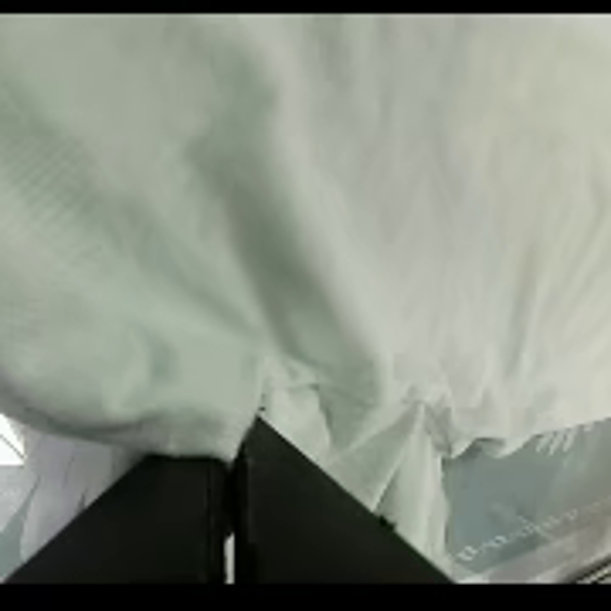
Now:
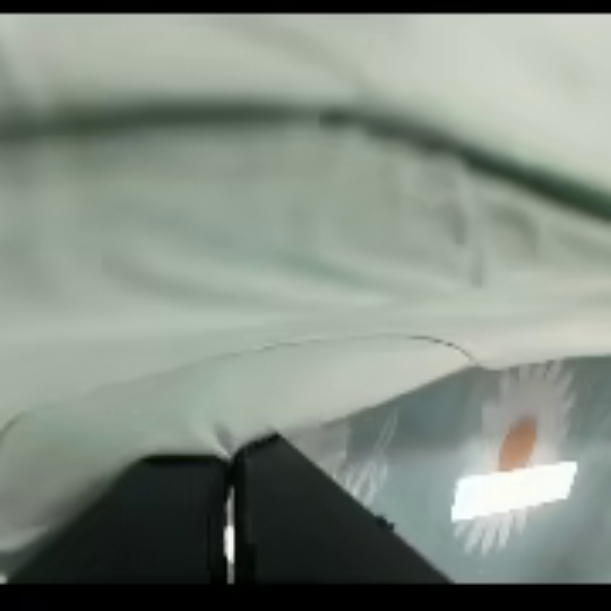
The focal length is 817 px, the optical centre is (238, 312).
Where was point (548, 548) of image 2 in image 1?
[593, 464]
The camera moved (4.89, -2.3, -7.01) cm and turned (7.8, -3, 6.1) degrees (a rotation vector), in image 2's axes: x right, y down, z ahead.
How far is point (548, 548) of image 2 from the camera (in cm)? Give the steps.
Match in image 1: (593, 464)
Lens distortion: small
Without the rotation = (593, 464) rotated by (-7.8, 3, -6.1) degrees = (679, 544)
Disparity in x = 679 - 548 = 131 px
Pixels from centre = 679 - 238 = 441 px
Depth = (focal length * move right - pixels from centre * move ahead) / disparity = (817 * 4.89 - 441 * (-7.01)) / 131 = (3995.13 - (-3091.41)) / 131 = 7086.54 / 131 = 54.1 cm
